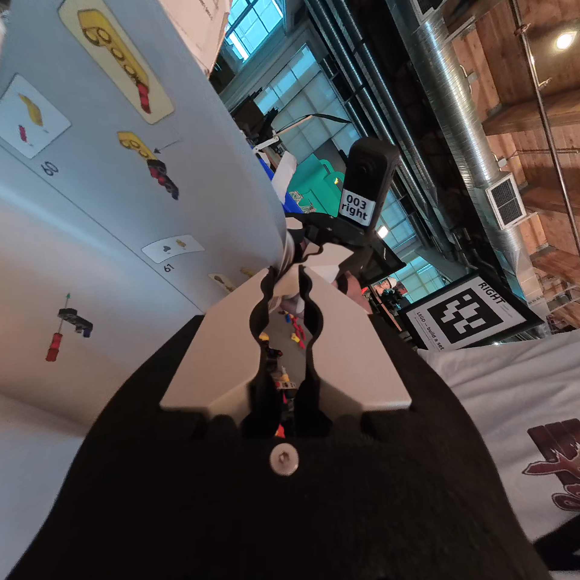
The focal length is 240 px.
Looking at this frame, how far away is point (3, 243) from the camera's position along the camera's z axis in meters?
0.143

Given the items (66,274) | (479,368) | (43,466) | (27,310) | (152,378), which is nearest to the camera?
(152,378)

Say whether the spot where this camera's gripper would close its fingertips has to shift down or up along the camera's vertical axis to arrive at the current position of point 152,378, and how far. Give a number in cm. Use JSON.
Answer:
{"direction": "down", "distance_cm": 4.0}

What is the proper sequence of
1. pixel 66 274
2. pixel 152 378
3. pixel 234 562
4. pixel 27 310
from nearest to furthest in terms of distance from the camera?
pixel 234 562 < pixel 152 378 < pixel 27 310 < pixel 66 274

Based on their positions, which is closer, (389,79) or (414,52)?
(414,52)

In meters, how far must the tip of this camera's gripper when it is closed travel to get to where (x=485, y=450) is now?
0.118

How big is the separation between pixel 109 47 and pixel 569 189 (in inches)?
197.52

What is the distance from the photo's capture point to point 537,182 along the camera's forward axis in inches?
141.94

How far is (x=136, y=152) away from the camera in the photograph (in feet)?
0.432

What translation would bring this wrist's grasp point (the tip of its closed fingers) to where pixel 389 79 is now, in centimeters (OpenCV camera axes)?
(182.9, -386.9, 433.3)

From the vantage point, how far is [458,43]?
10.046ft

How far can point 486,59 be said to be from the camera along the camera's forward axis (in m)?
3.076

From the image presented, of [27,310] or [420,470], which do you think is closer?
[420,470]

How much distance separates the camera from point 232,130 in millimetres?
115

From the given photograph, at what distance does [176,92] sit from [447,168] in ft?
20.450

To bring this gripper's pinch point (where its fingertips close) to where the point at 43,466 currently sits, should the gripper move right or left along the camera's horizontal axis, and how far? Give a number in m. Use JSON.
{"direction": "left", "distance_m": 0.096}

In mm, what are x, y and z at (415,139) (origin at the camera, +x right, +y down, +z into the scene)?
(2533, -3026, 4900)

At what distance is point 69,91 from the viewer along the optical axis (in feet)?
0.368

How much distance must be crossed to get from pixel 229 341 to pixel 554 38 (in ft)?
13.832

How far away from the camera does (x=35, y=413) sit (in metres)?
0.101

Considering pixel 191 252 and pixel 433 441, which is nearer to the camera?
pixel 433 441

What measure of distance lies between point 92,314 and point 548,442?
482 mm

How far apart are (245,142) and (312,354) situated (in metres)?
0.104

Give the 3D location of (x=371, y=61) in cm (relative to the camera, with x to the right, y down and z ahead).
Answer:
(144.0, -404.1, 430.3)

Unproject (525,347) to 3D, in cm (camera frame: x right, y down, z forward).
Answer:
(38.9, 9.6, 40.2)

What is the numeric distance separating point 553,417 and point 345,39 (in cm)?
673.2

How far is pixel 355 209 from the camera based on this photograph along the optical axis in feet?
0.846
